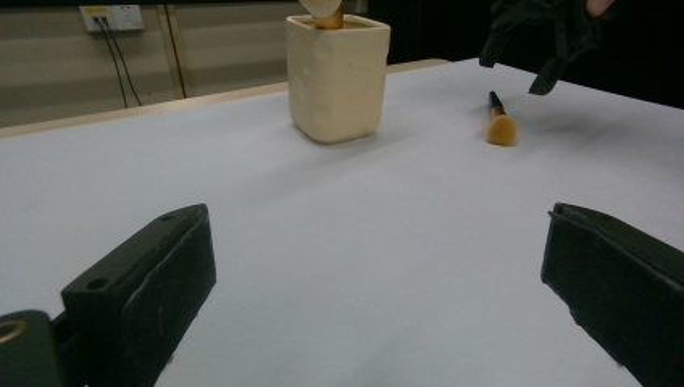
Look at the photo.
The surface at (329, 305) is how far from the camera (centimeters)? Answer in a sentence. The surface at (329, 305) lies at roughly 19.5 centimeters from the camera.
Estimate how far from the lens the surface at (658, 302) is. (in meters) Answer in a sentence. In this image, the depth of the surface at (658, 302) is roughly 0.061 meters.
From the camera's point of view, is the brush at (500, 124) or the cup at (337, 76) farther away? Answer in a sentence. Depth comparison of the cup at (337, 76) and the brush at (500, 124): the farther is the brush.
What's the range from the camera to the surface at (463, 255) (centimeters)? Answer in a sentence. From where the picture was taken, the surface at (463, 255) is about 23.3 centimeters away.
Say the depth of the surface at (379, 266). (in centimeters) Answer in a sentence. The z-distance from the camera to the surface at (379, 266) is 22.1 centimeters.
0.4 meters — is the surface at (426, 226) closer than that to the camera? Yes
